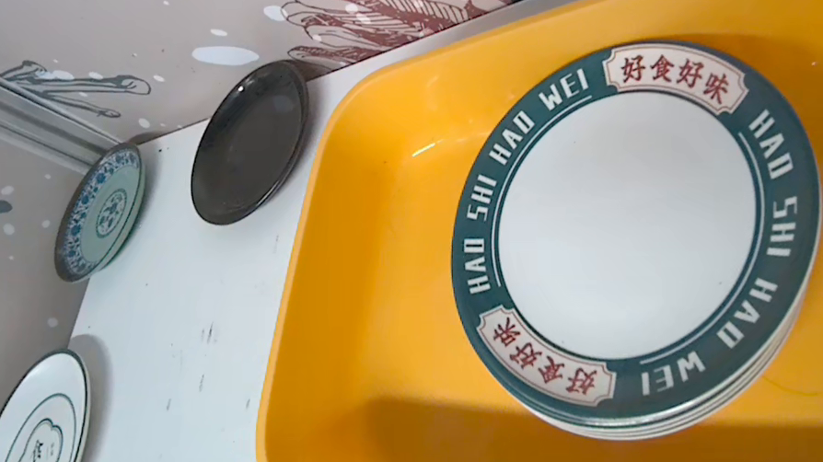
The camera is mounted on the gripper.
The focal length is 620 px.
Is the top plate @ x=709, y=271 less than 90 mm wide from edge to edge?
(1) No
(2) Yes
(1) No

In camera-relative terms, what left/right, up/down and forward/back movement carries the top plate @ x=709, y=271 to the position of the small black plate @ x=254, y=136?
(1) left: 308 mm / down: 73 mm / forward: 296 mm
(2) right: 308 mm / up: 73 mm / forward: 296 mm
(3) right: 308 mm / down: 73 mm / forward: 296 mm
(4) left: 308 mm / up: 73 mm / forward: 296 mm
(4) left: 308 mm / up: 73 mm / forward: 296 mm

